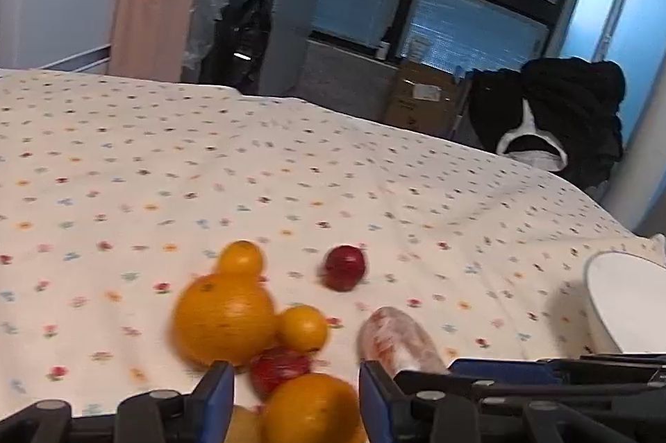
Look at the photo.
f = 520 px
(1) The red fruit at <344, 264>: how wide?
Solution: 24 millimetres
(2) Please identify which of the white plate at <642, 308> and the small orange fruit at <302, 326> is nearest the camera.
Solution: The small orange fruit
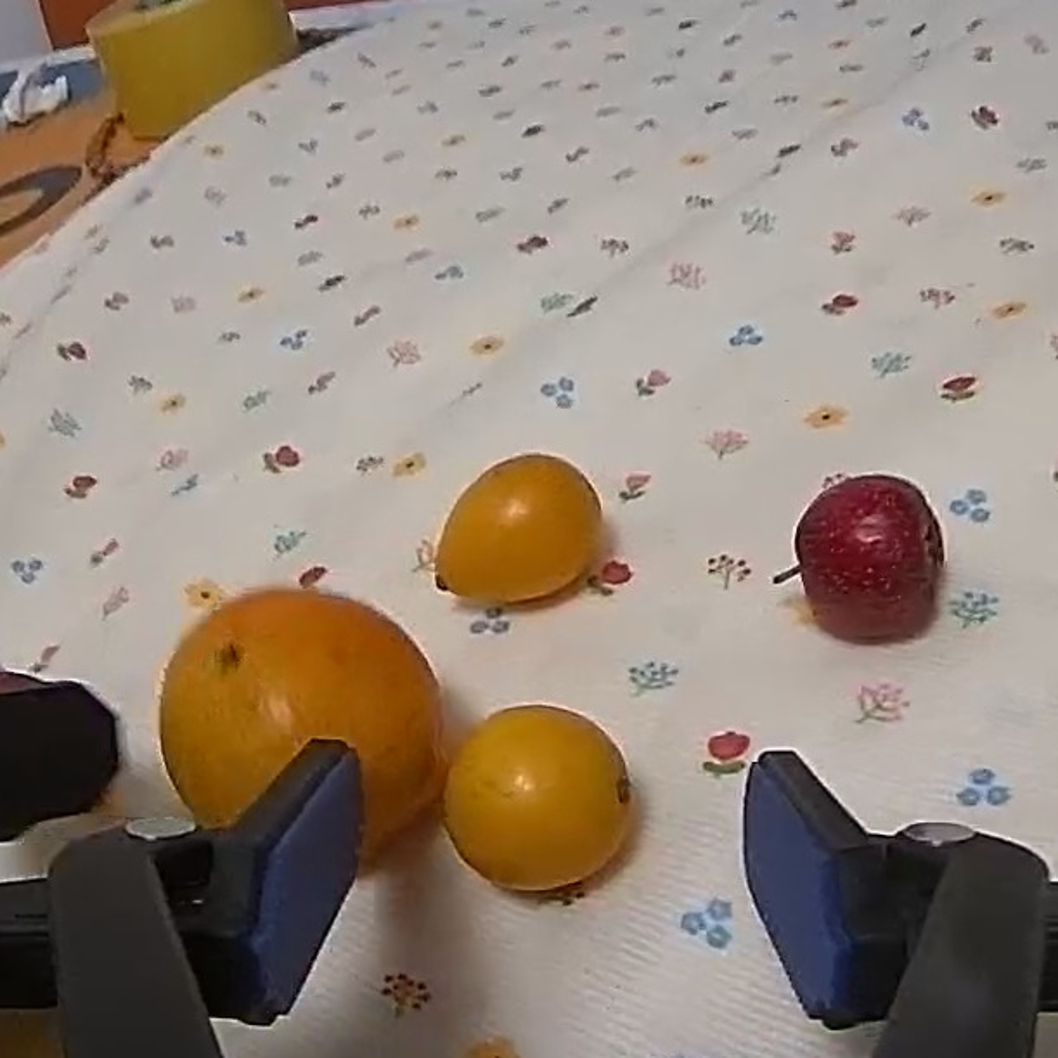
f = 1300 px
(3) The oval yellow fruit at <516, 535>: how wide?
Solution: 27 millimetres
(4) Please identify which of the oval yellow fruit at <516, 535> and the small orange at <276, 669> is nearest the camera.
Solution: The small orange
